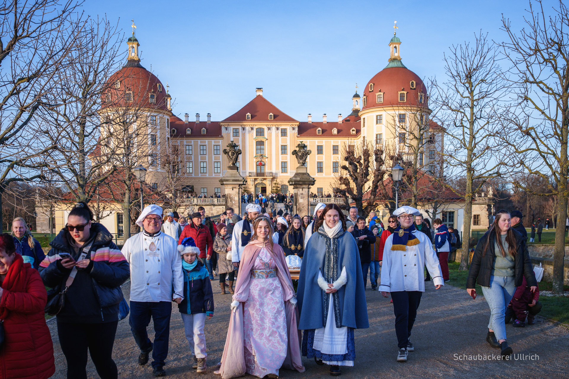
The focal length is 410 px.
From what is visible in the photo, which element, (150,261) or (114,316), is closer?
(114,316)

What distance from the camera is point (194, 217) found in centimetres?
933

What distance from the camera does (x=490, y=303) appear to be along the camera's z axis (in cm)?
539

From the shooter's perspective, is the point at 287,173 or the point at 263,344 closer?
the point at 263,344

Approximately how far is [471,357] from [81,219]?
194 inches

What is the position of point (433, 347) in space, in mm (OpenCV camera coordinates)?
(2070, 2198, 5738)

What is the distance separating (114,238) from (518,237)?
24956mm

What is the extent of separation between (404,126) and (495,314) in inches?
708

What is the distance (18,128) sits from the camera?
22.1 feet

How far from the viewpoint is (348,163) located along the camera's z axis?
29969 mm

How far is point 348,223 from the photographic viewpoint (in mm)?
8750

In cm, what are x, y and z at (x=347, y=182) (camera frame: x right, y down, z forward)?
(476, -53, 3127)

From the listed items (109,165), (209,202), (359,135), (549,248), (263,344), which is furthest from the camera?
(359,135)

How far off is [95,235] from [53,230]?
50505 mm

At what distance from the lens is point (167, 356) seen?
5477 millimetres

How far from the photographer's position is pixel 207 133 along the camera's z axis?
6353 centimetres

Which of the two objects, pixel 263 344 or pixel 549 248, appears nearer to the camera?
pixel 263 344

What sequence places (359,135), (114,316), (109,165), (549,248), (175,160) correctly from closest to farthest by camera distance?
(114,316), (109,165), (549,248), (175,160), (359,135)

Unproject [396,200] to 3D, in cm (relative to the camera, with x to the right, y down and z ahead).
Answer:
(370, 38, 1355)

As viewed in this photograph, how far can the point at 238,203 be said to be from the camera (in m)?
21.2

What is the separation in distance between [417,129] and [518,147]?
2153 cm

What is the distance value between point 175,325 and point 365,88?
169ft

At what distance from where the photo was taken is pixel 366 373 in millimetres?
4801
